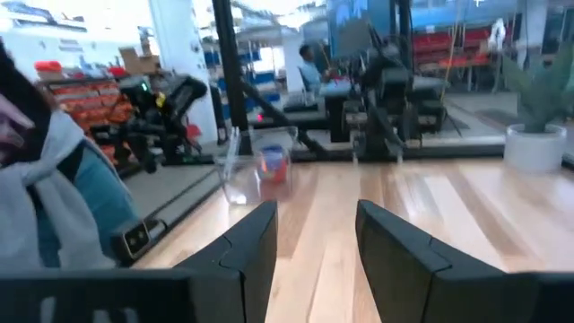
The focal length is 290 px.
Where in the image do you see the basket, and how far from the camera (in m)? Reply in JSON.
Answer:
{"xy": [242, 175], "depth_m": 0.567}

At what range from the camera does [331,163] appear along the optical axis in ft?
2.523

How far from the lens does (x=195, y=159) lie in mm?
895

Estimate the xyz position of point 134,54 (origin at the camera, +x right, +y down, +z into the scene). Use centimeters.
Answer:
(-187.2, -130.7, 346.7)

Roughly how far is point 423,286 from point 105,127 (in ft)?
2.647

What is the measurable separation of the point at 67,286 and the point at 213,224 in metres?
0.507

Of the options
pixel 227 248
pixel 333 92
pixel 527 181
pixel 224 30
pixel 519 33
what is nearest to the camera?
pixel 227 248

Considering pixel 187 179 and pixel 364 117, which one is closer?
pixel 364 117

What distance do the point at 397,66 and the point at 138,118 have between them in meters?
0.612

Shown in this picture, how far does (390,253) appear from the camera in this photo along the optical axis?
76mm

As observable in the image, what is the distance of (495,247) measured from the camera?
37.6 centimetres

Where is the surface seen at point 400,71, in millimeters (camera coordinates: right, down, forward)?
(203, -170, 536)

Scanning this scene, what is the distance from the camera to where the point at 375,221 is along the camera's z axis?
8.5 cm

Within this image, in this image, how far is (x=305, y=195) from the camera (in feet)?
1.967

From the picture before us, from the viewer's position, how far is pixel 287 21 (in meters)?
4.203

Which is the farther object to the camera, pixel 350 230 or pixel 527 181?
pixel 527 181

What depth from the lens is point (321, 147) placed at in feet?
2.590

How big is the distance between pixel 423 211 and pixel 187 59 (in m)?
4.031
